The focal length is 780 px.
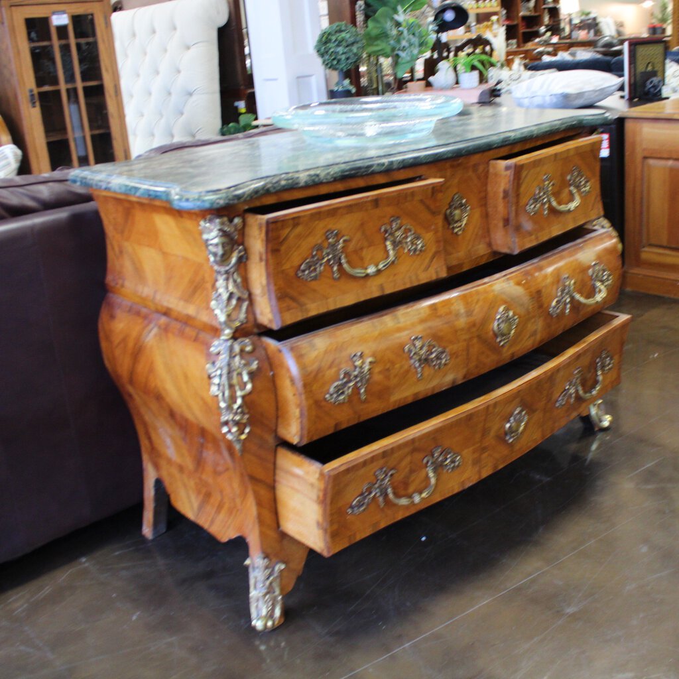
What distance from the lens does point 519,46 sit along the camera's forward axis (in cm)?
1209

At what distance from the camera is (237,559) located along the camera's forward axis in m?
1.68

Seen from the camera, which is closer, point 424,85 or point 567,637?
point 567,637

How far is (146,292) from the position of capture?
1.44 meters

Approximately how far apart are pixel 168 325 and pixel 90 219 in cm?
38

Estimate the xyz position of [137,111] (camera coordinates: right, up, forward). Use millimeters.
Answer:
(-1217, 1373, 4711)

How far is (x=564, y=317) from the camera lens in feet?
5.77

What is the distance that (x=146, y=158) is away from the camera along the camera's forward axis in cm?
163

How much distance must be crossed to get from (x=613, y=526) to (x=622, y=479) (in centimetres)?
21

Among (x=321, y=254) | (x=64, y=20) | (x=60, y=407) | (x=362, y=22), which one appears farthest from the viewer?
(x=64, y=20)

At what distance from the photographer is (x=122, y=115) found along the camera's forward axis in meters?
5.70

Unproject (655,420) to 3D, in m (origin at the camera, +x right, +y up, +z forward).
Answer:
(0.86, -0.22, 2.14)

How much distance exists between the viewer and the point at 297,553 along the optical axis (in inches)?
57.3

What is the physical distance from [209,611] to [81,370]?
565 millimetres

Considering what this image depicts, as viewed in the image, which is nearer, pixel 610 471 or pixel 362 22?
pixel 610 471

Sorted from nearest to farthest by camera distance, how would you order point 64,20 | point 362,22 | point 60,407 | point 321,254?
point 321,254
point 60,407
point 362,22
point 64,20

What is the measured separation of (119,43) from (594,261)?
12.7 ft

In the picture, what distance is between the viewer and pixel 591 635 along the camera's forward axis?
4.50 feet

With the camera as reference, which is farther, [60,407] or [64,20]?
[64,20]

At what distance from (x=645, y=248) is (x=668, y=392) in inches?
40.8

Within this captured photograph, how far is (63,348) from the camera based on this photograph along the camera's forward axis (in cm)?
162

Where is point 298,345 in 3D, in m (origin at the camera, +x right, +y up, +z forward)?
(-0.07, -0.01, 1.27)

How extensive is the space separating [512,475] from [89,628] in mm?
1033
